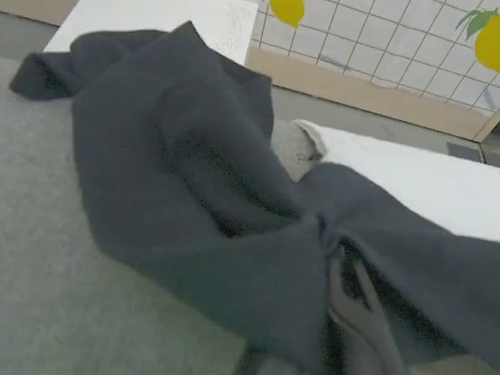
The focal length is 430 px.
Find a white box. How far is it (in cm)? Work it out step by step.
Location: (156, 5)
Edge pixels: (74, 5), (256, 18)
Apparent span = √((256 − 74)² + (18 − 5)²) = 182 px
Actual span ≈ 22.8 cm
Depth = focal length × actual span / apparent span = 430 × 22.8 / 182 = 53.9 cm
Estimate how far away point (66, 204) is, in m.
0.148
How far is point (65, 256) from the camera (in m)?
0.136
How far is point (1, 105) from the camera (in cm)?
16.6
